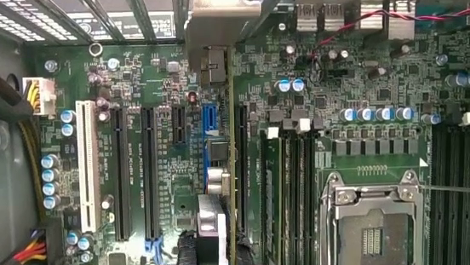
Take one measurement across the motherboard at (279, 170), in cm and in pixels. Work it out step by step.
Physical span ≈ 27.0 cm
Edges: (43, 170), (431, 170)
Apparent span = 431 - 43 = 388 px
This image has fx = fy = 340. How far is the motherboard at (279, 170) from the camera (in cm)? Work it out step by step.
Distance = focal length * physical span / apparent span = 340 * 27.0 / 388 = 23.7 cm
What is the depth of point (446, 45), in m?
0.234
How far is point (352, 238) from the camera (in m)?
0.238
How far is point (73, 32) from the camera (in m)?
0.197
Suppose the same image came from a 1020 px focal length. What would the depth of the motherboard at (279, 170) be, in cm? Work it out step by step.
Distance = focal length * physical span / apparent span = 1020 * 27.0 / 388 = 71.0 cm
